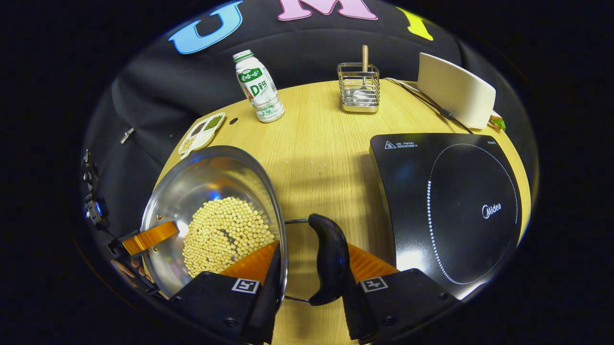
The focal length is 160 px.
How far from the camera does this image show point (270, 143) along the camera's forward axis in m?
0.29

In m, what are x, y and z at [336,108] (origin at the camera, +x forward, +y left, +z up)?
(0.312, -0.063, 0.176)

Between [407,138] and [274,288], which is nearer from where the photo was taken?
[274,288]

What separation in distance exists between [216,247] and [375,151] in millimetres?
262

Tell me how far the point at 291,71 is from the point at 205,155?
0.54 meters

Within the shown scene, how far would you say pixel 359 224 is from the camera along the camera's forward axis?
0.17m

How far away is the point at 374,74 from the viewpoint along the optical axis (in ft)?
0.65

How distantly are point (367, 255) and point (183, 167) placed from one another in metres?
0.28

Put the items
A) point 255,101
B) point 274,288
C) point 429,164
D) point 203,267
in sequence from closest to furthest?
point 274,288, point 429,164, point 203,267, point 255,101

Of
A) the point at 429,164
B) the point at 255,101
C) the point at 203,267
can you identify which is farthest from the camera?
the point at 255,101

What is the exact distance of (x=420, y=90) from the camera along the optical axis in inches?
11.60

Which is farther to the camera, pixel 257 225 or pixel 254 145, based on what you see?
pixel 254 145

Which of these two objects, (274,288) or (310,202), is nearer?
(274,288)

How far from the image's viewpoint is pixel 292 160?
250 millimetres

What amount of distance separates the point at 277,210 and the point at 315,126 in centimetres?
22.7

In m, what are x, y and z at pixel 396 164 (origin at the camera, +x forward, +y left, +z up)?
(0.142, -0.092, 0.015)

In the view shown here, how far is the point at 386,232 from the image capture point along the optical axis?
15.1 cm

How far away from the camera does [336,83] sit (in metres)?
0.40

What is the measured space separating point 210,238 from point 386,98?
0.50 m

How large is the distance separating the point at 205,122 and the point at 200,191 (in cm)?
36.0

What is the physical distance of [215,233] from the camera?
0.19m

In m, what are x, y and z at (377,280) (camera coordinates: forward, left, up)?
(0.060, -0.038, -0.065)

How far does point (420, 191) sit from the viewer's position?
11.8 centimetres
